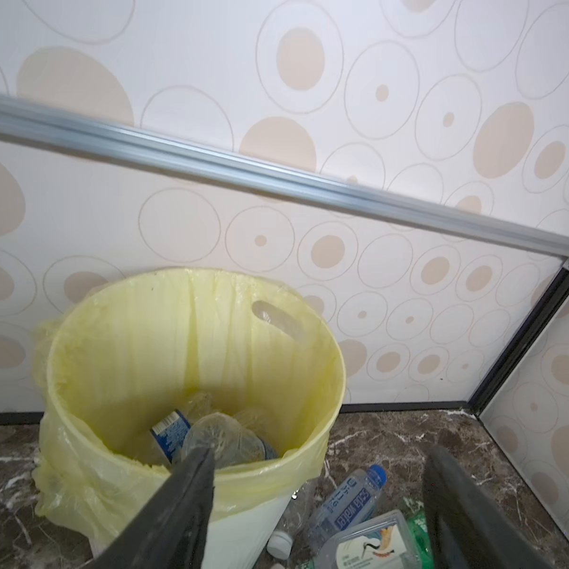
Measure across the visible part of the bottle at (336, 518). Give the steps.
Physical size ≈ 15.9 cm
Endpoints: (309, 546), (385, 471)
Apparent size = √((385 - 309)² + (546 - 471)²) = 107 px
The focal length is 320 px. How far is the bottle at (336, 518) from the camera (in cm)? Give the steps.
Distance = focal length · physical size / apparent size = 320 · 15.9 / 107 = 47.6 cm
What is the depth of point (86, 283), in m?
0.45
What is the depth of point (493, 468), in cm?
67.4
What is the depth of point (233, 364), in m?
0.47
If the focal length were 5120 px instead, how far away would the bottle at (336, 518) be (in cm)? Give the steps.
Distance = focal length · physical size / apparent size = 5120 · 15.9 / 107 = 760.8 cm
